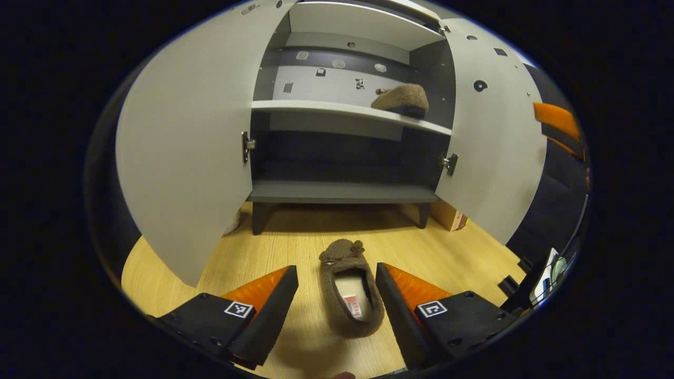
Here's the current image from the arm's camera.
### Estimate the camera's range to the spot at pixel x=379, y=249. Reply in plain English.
The estimated depth of the spot at pixel x=379, y=249 from the camera is 38.1 cm.

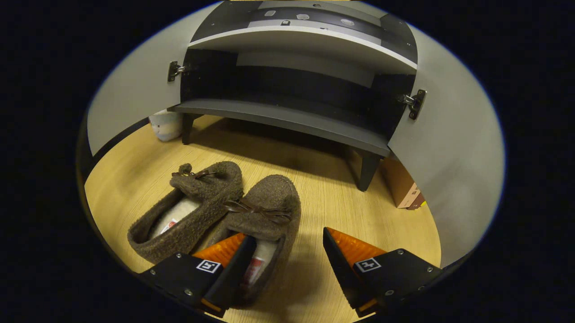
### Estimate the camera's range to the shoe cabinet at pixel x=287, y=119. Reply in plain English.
The estimated depth of the shoe cabinet at pixel x=287, y=119 from the camera is 22.3 cm.

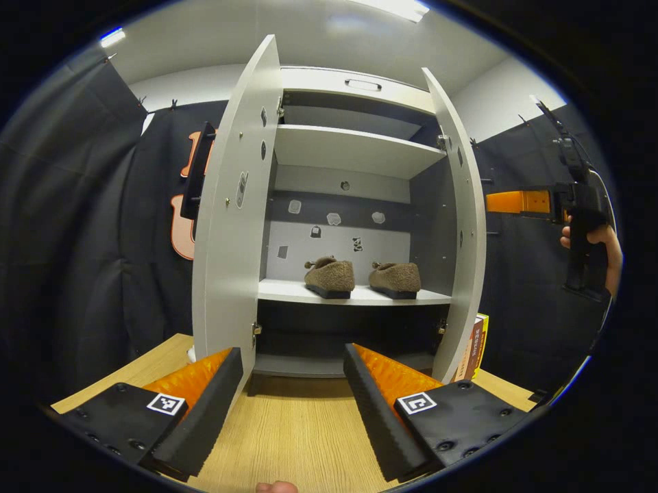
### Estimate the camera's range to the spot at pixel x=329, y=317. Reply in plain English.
The estimated depth of the spot at pixel x=329, y=317 from the camera is 75.9 cm.

